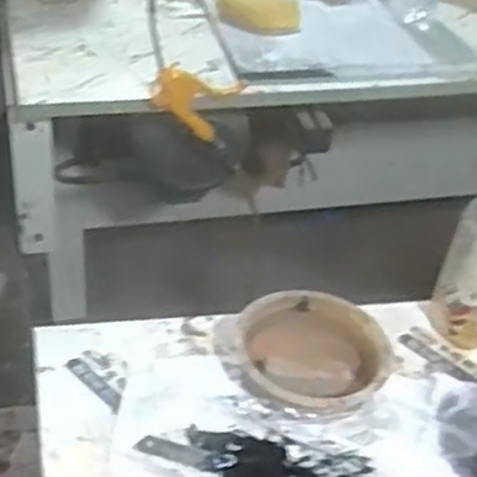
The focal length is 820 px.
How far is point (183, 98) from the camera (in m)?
1.000
